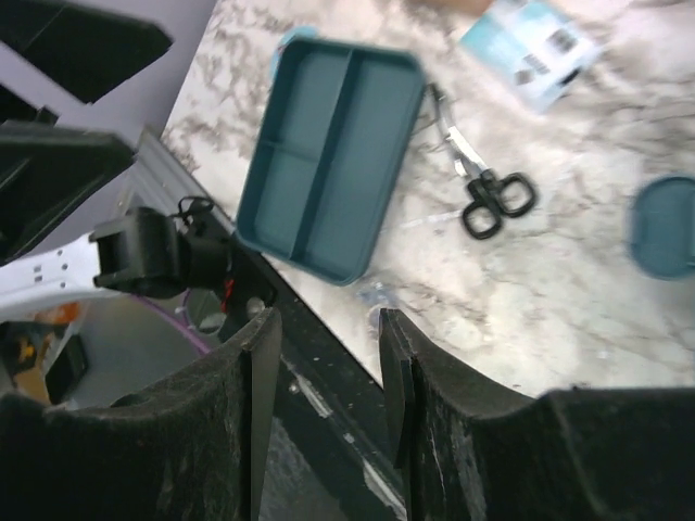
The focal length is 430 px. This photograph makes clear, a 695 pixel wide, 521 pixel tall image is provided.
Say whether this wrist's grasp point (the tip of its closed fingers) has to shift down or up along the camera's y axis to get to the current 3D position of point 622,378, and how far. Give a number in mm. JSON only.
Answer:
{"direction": "down", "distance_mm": 61}

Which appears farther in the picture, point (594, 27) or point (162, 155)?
point (162, 155)

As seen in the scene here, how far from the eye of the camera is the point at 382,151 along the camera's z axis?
0.40 m

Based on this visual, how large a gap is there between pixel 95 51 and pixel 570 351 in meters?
0.35

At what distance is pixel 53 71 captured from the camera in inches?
8.87

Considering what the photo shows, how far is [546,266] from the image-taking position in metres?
0.32

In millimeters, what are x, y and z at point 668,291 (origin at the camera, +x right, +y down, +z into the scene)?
(209, 19, 277)

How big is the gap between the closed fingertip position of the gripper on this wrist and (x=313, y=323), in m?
0.31

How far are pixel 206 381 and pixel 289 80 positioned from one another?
42.0 centimetres

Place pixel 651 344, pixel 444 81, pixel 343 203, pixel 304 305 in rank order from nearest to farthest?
pixel 651 344
pixel 444 81
pixel 343 203
pixel 304 305

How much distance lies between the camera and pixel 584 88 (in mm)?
309

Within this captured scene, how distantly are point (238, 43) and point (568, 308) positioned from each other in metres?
0.49

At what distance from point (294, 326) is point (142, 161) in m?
0.40

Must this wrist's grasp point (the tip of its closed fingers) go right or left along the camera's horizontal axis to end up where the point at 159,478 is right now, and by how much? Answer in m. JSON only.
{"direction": "left", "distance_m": 0.018}

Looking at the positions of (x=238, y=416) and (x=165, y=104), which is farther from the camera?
(x=165, y=104)

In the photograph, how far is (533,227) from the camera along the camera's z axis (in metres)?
0.33

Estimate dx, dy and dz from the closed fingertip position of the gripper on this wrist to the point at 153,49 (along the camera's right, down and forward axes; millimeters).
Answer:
(-95, -129, 70)

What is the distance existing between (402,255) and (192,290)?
321 millimetres

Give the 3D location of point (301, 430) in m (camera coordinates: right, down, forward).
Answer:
(-0.052, 0.179, 0.455)

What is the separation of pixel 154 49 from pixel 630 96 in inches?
11.98

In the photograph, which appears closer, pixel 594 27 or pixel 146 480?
pixel 146 480

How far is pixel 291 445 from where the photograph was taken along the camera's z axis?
18.22 inches

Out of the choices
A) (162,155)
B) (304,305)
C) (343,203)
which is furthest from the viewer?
(162,155)

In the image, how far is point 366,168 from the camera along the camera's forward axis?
0.41 metres

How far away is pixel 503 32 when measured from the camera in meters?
0.34

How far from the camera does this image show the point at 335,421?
0.43 meters

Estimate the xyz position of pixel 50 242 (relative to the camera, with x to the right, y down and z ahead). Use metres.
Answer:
(-0.479, -0.032, 0.676)
